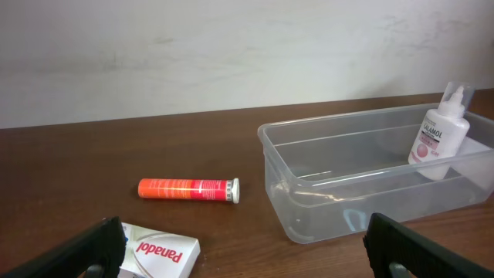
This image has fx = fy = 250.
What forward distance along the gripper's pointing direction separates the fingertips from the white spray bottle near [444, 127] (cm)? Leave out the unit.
25.8
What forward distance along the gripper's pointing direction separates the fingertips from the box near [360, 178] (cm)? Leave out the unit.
13.4
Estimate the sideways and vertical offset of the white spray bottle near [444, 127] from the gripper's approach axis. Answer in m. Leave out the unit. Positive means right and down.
[0.283, 0.068]
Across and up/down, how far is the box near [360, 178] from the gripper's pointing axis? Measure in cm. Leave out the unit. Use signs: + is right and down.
[11.2, 7.1]
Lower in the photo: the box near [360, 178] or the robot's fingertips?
the robot's fingertips
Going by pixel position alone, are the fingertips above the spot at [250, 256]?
yes
